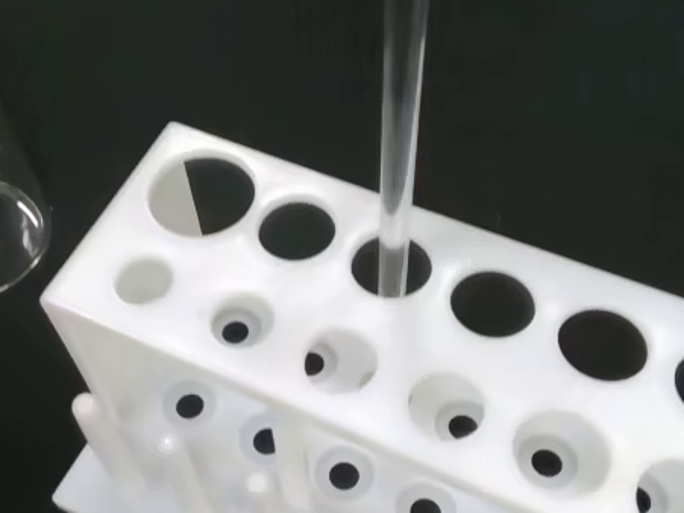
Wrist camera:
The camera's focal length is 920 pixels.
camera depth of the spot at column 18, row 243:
349mm.
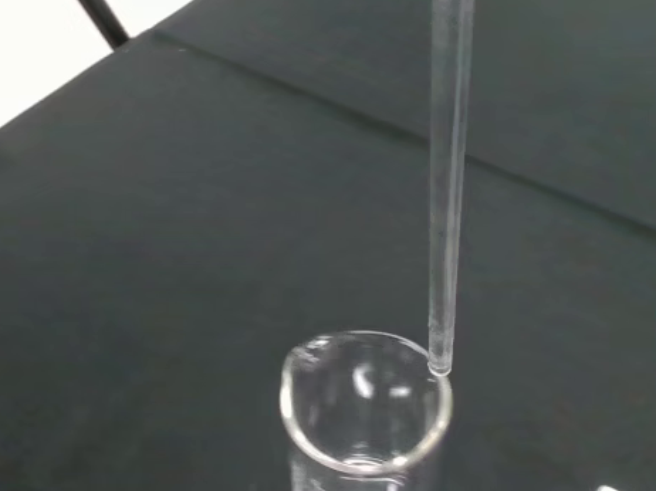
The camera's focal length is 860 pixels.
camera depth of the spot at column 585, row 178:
589mm.
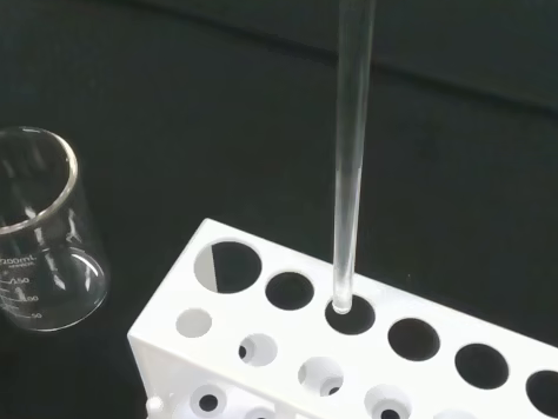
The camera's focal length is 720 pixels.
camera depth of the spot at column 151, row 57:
559mm.
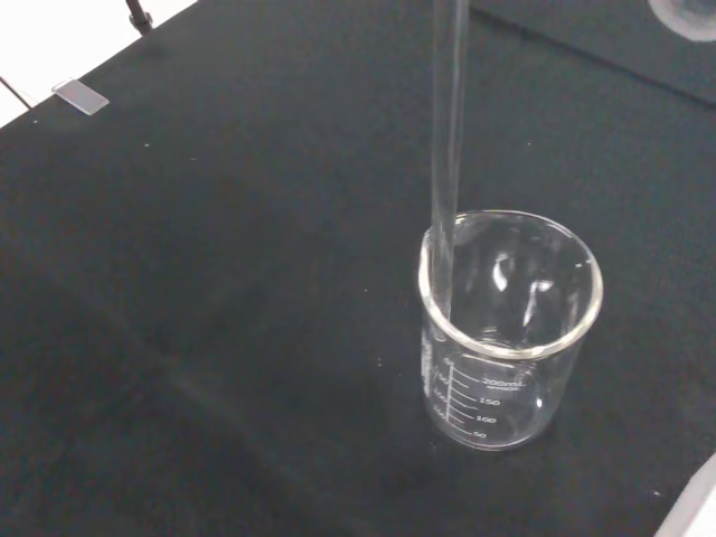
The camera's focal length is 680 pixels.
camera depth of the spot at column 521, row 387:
269mm.
